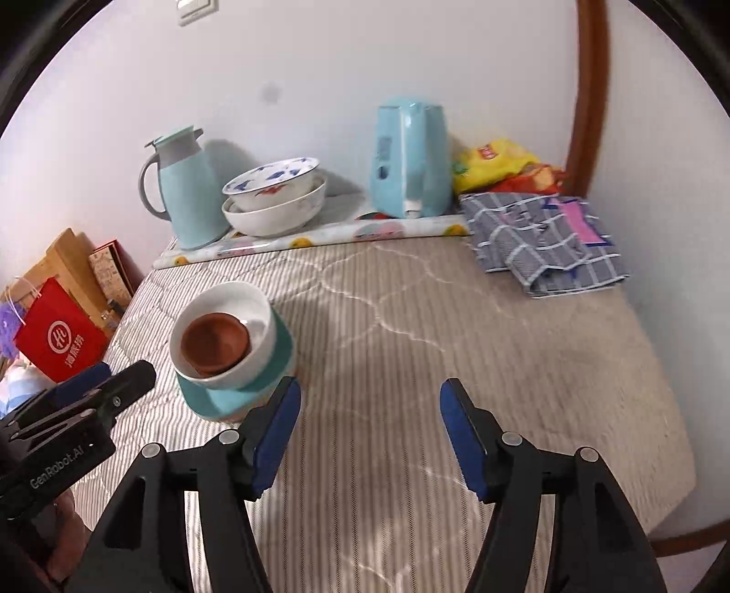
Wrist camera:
Point (x=442, y=371) lies at roughly 0.288 m from the camera.
Point (x=380, y=332) appears at a camera distance of 0.328 m.
The estimated depth of point (x=200, y=455) from the camera is 0.065 m.
Point (x=320, y=450) lies at roughly 0.240 m from the camera.
Point (x=397, y=520) is at a depth of 0.193 m.
The range from the camera to point (x=238, y=440) is 0.073 m.
From where the picture was taken, point (x=218, y=417) is about 0.233 m away.
